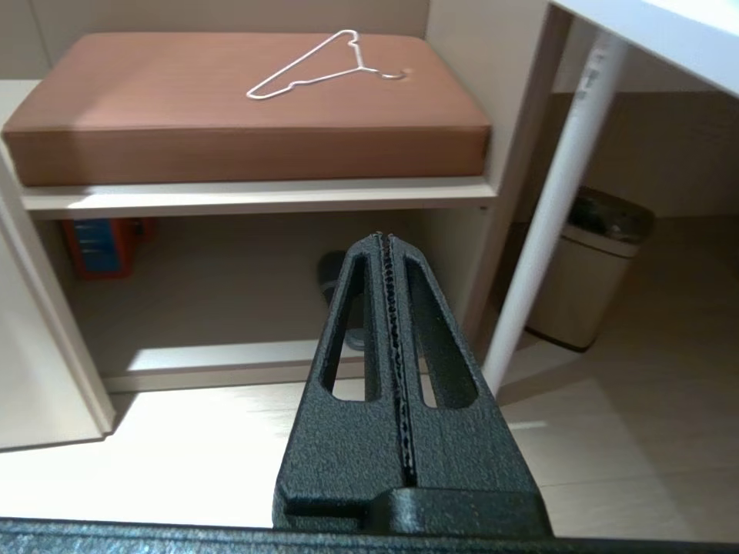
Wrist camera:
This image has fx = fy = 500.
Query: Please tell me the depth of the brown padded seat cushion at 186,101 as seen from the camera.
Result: 71.1 cm
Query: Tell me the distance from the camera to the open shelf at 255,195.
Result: 71.2 cm
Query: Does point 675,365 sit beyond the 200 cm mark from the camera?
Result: no
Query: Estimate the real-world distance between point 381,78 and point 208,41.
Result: 35.6 cm
